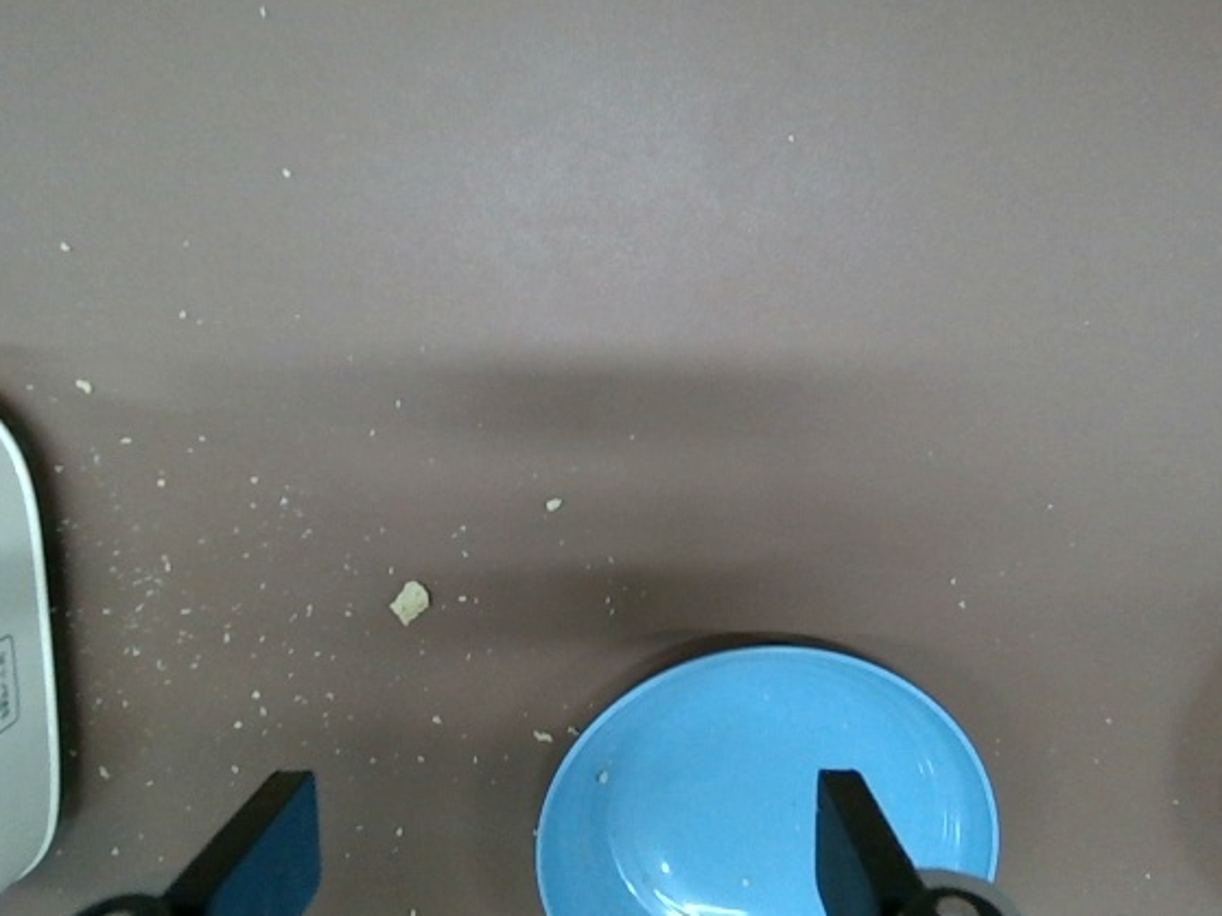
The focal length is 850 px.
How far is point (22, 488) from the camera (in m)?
0.329
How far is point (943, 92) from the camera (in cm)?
31.6
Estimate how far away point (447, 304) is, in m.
0.333
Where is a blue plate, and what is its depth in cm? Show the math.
Position in the image: (676, 825)
Edge pixels: (543, 815), (995, 815)
Apparent size = 995 − 543 = 452 px
Actual size ≈ 19.4 cm
Depth = focal length × actual size / apparent size = 850 × 19.4 / 452 = 36.5 cm
